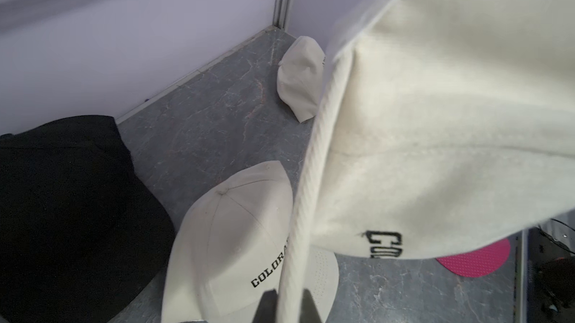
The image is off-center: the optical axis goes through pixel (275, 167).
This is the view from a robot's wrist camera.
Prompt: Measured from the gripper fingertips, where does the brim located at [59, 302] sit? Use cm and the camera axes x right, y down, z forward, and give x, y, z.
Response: [-24.4, 9.1, 17.3]

